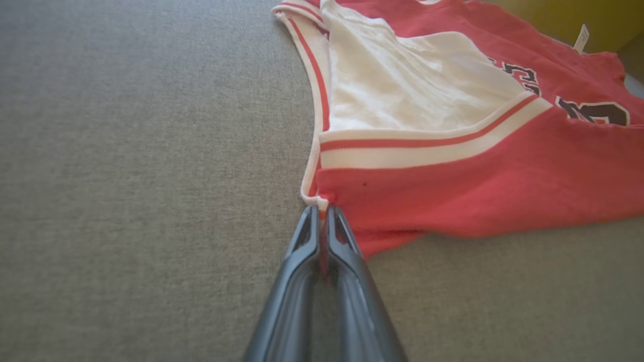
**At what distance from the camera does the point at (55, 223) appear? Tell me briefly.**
Roughly 8.0cm.

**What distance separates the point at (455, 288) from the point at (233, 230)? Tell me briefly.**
Best guess: 9.9cm.

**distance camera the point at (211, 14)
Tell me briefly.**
About 14.5cm from the camera.

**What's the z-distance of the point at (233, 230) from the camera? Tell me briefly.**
9.4cm from the camera.

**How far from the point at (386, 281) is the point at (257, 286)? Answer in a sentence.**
It comes to 5.2cm.

